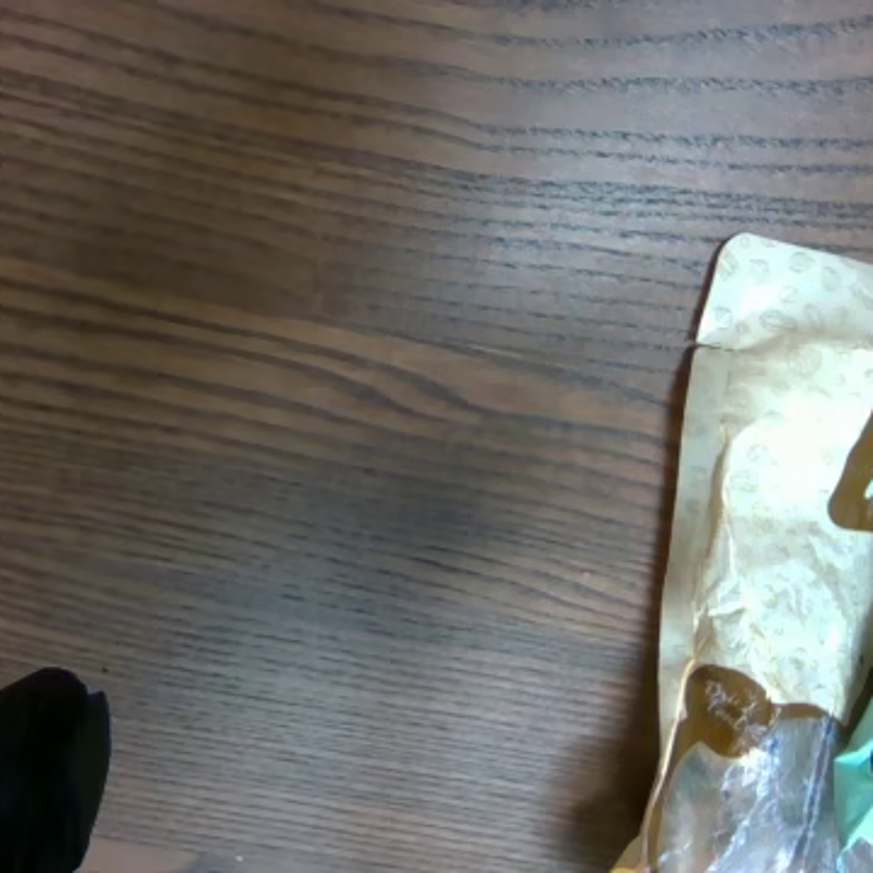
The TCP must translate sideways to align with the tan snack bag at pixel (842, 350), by 0.089 m to the right.
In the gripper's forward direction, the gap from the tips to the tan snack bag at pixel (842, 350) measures 0.107 m.
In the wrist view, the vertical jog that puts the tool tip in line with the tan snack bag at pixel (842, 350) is 0.008 m up.
